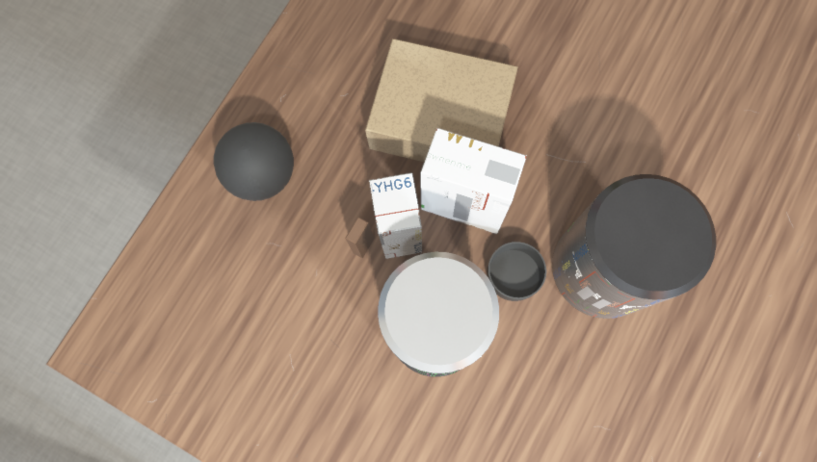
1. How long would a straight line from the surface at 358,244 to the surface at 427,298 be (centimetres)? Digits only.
11
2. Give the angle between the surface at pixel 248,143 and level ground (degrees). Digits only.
9
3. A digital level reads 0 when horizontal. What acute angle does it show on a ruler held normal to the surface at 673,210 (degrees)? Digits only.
90
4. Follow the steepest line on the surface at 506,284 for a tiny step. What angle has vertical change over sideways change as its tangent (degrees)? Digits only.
0
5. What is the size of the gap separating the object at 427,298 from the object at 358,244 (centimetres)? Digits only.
4
